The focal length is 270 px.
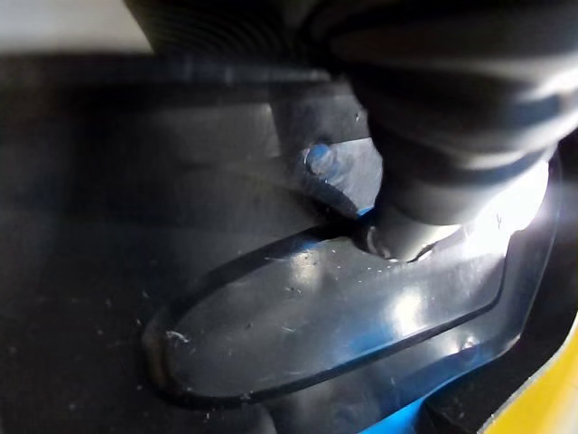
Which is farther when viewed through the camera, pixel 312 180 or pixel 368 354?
pixel 368 354

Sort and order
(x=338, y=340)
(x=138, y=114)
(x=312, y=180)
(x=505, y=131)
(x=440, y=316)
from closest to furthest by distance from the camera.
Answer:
(x=505, y=131) < (x=138, y=114) < (x=312, y=180) < (x=338, y=340) < (x=440, y=316)

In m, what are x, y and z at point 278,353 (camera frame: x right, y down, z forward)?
(-0.006, 0.047, 0.100)

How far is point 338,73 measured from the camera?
76 mm

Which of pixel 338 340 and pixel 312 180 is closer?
pixel 312 180

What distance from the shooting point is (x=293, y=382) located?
4.13 inches

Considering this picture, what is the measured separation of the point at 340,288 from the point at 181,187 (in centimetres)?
6.6

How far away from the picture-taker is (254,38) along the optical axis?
6.4cm

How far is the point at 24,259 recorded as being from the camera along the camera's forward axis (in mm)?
66

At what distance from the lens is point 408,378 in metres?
0.130

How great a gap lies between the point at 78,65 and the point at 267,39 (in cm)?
4.3

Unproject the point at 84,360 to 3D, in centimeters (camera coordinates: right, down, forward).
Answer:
(-6.0, 3.8, 7.7)

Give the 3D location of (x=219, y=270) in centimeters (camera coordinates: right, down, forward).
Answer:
(-2.5, 1.5, 8.7)

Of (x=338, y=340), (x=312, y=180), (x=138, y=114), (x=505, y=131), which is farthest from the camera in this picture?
(x=338, y=340)

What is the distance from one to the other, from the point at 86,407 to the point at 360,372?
0.098m

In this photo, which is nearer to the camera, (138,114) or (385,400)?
(138,114)

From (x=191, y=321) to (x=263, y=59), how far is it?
0.258 ft

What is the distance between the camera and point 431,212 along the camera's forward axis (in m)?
0.069

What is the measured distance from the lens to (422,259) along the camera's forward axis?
0.392 ft

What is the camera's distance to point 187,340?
3.40 inches

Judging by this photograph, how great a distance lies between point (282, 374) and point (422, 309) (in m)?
0.071

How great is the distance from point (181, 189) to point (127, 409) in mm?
70

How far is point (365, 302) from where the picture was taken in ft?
0.363
